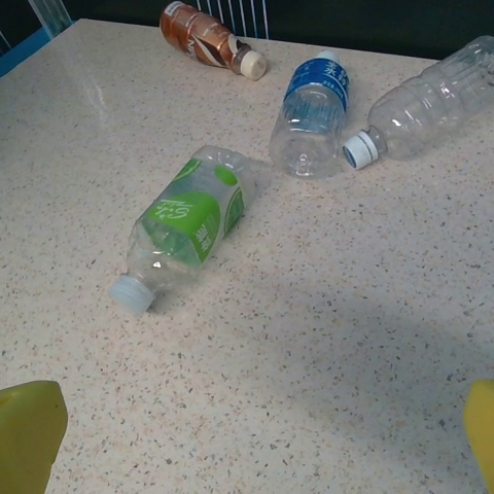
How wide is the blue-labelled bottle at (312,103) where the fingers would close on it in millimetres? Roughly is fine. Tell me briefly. It's about 65 mm across.
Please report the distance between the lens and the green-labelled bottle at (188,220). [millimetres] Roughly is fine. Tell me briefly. Roughly 316 mm from the viewpoint.
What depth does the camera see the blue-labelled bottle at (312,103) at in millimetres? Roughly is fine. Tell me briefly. The blue-labelled bottle at (312,103) sits about 378 mm away.
